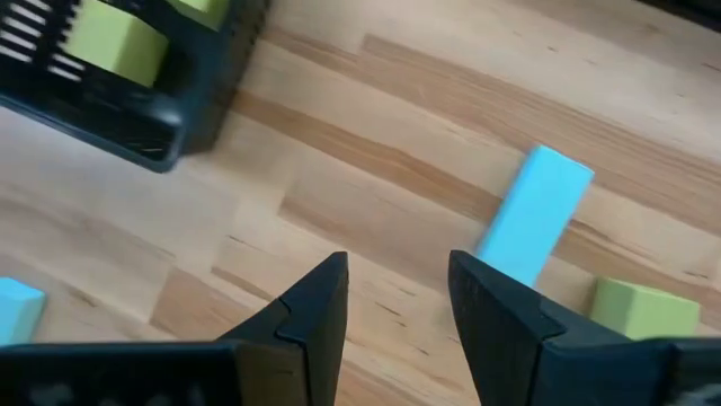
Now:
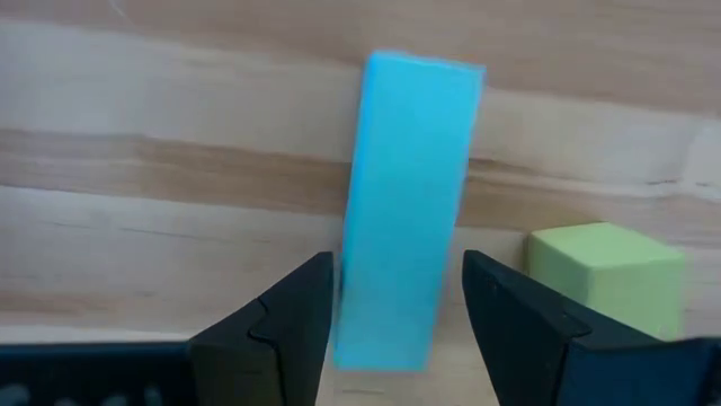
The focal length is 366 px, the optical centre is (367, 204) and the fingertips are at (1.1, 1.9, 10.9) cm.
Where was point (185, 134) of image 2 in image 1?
[427, 159]
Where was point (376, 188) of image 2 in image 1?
[513, 216]
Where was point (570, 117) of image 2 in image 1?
[640, 215]
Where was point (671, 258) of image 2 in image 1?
[688, 302]
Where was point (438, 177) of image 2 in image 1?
[549, 221]
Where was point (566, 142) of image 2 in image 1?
[634, 228]
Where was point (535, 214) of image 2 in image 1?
[606, 267]
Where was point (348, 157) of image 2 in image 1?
[503, 195]
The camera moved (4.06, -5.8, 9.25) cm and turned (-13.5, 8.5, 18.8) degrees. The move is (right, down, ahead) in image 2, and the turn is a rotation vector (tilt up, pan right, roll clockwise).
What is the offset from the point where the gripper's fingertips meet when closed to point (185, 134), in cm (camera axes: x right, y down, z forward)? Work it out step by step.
Same point in image 1: (427, 159)
Lens distortion: small
Without the rotation = (427, 159) rotated by (13.5, -8.5, -18.8) degrees = (342, 60)
Parallax in x = 342 − 185 = 157 px
Pixels from centre = 342 − 367 = -25 px
Depth = (focal length × move right − pixels from centre × move ahead) ÷ parallax = (366 × 4.06 − (-25) × 9.25) ÷ 157 = (1485.96 − (-231.25)) ÷ 157 = 1717.21 ÷ 157 = 10.9 cm
Right of the camera = (x − centre x) × depth ÷ focal length = (185 − 367) × 10.9 ÷ 366 = -5.4 cm
Down from the camera = (y − centre y) × depth ÷ focal length = (134 − 204) × 10.9 ÷ 366 = -2.1 cm
From the fingertips = (right, down, depth) − fingertips = (-5.4, -2.1, 10.9) − (1.1, 1.9, 10.9) = (-6.5, -4.0, 0.0) cm
Between the fingers? no
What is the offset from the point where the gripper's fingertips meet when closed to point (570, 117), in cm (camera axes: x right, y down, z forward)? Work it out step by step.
Same point in image 1: (640, 215)
Lens distortion: small
Without the rotation = (640, 215) rotated by (13.5, -8.5, -18.8) degrees = (550, 55)
Parallax in y = 55 − 117 = -62 px
Pixels from centre = 55 − 204 = -149 px
Depth = (focal length × move down − pixels from centre × move ahead) ÷ parallax = (366 × (-5.8) − (-149) × 9.25) ÷ (-62) = (-2122.8 − (-1378.25)) ÷ (-62) = -744.55 ÷ (-62) = 12.0 cm
Right of the camera = (x − centre x) × depth ÷ focal length = (570 − 367) × 12.0 ÷ 366 = 6.7 cm
Down from the camera = (y − centre y) × depth ÷ focal length = (117 − 204) × 12.0 ÷ 366 = -2.9 cm
From the fingertips = (right, down, depth) − fingertips = (6.7, -2.9, 12.0) − (1.1, 1.9, 10.9) = (5.6, -4.8, 1.1) cm
Between the fingers? no
